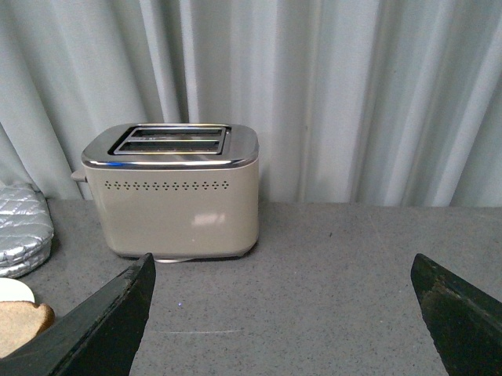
Ignoring the half of the frame that the toaster is in, which half remains to look at, right or left?
Right
Would cropping away the left half of this picture keep the toaster in view?
No
